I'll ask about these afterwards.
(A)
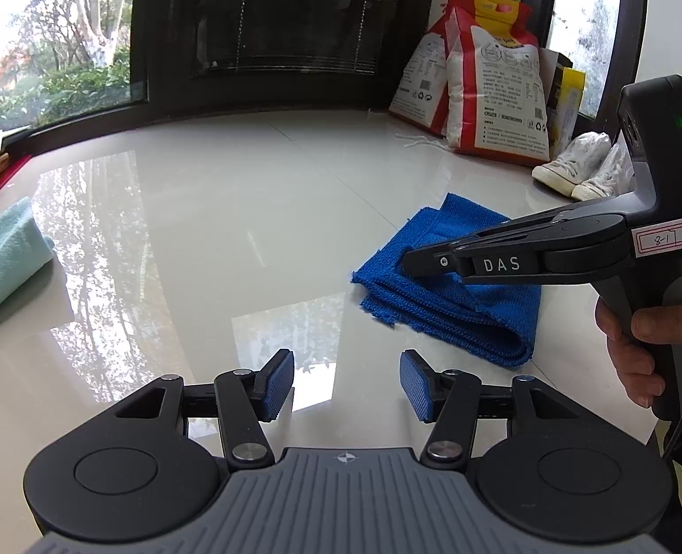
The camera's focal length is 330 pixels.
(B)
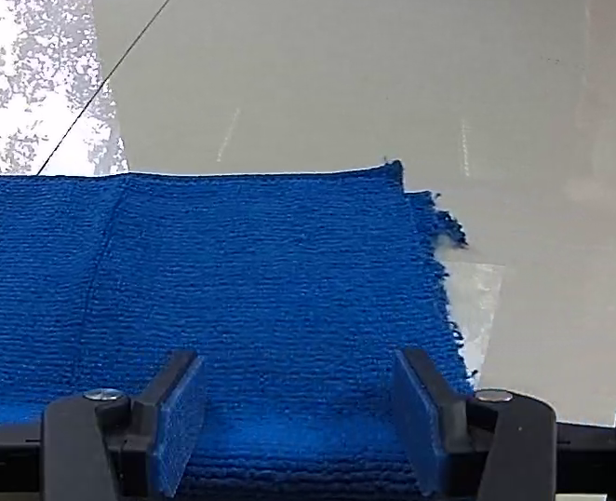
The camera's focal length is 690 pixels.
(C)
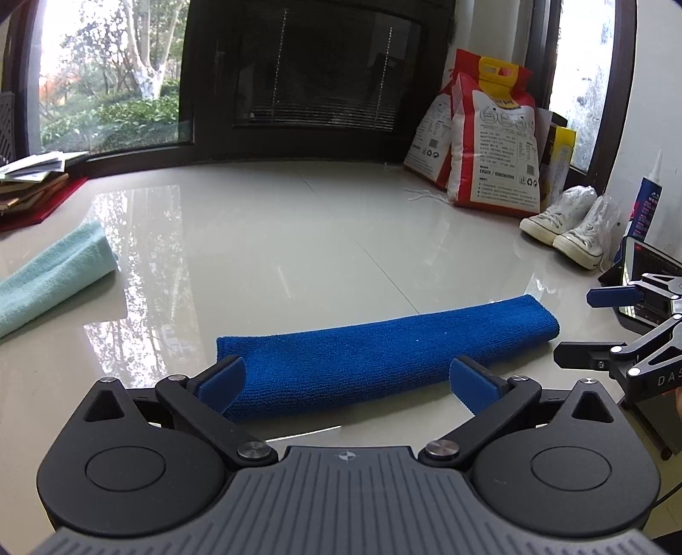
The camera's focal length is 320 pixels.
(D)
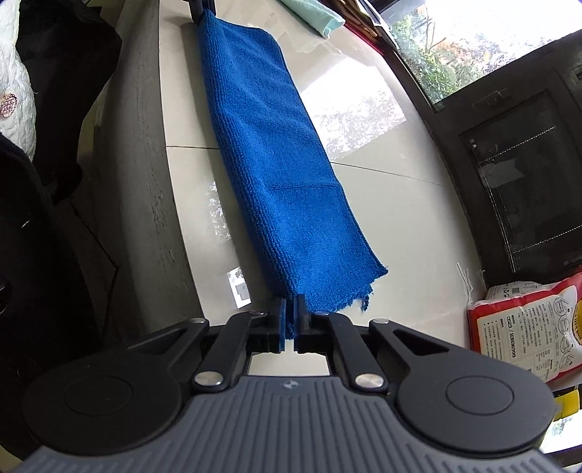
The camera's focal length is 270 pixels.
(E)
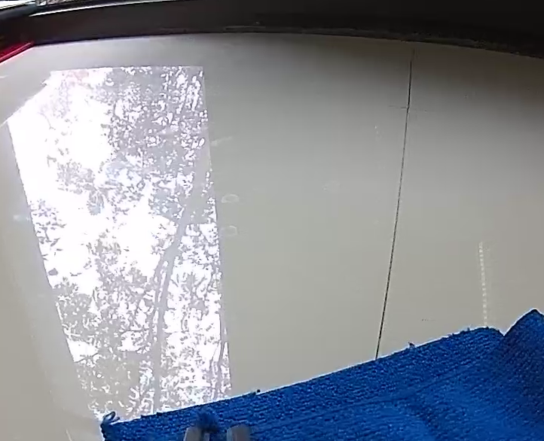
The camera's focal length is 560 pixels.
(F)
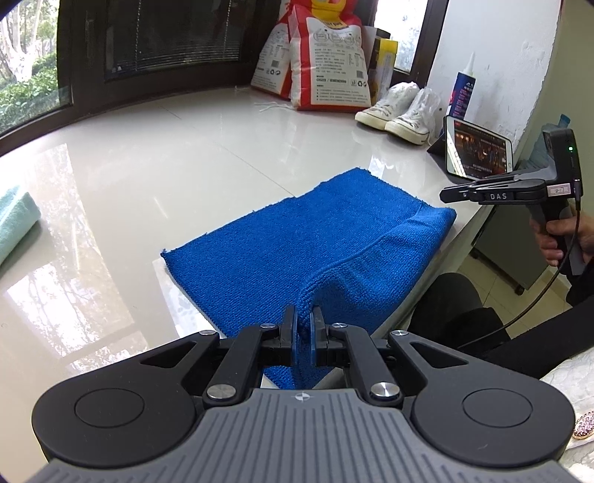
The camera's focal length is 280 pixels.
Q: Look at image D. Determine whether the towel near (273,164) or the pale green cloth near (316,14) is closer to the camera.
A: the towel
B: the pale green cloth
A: A
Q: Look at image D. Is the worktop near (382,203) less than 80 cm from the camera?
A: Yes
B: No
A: A
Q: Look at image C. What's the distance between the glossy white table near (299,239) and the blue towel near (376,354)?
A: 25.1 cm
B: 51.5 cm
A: A
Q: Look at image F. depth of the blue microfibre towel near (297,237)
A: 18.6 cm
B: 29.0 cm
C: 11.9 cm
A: B
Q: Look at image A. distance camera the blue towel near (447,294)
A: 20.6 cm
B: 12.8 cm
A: A
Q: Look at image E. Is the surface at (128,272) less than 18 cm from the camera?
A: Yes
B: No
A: B
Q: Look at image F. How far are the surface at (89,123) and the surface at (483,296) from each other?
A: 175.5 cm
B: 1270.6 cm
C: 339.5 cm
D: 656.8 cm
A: A
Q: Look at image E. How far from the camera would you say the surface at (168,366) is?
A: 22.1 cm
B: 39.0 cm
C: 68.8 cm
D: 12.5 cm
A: A
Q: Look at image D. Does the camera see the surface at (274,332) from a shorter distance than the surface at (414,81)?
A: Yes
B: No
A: A
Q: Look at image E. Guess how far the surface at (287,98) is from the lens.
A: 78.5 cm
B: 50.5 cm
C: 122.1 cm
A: B
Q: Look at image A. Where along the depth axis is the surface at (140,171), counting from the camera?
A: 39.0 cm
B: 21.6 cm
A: A
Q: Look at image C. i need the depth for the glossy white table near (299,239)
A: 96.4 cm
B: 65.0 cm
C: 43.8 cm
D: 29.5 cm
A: C
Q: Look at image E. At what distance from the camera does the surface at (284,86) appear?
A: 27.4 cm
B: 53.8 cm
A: B
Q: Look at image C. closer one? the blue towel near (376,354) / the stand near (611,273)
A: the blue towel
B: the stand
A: A
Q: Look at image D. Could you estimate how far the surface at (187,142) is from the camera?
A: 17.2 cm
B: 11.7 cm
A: A
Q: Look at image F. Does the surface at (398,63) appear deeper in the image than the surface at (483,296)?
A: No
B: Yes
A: A
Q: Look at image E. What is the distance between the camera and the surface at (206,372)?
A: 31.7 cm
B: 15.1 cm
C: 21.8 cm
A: C
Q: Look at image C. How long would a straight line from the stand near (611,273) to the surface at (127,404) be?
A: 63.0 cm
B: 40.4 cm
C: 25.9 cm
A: A
